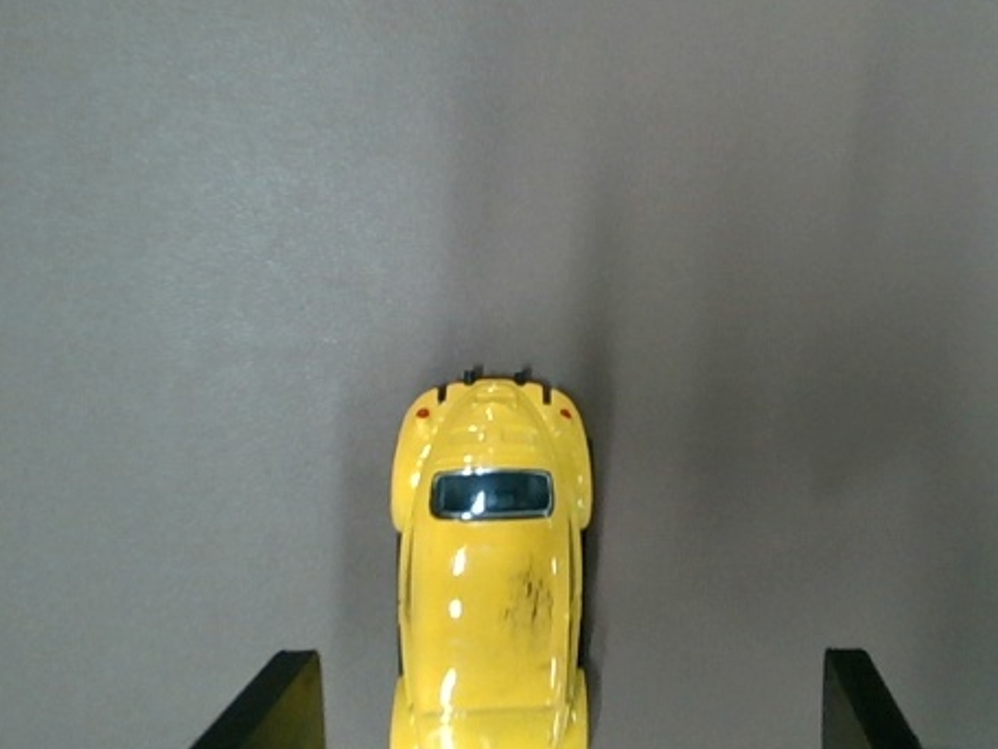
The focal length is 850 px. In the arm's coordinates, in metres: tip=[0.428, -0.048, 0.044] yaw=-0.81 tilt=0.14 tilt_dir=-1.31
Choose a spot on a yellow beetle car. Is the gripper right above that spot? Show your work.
Yellow beetle car: at (493, 461)
Spot straight below the gripper: (569, 616)
Gap right in the picture ≈ -0.015 m
Gap up in the picture ≈ 0.035 m
Picture right, in the arm's axes = (cos(yaw), sin(yaw)) = (cos(-0.81), sin(-0.81)) = (0.689, -0.724)
Picture up, in the arm's axes = (-sin(yaw), cos(yaw)) = (0.724, 0.689)
Move = gap right × picture right + gap up × picture up = -0.015 × (0.689, -0.724) + 0.035 × (0.724, 0.689) = (0.015, 0.035) m
New position = tip + move = (0.428, -0.048) + (0.015, 0.035) = (0.443, -0.013) m
Distance to move = √(0.015² + 0.035²) = 0.038 m
Lined up (within 0.02 m)? 0.038 ≥ 0.02, so no
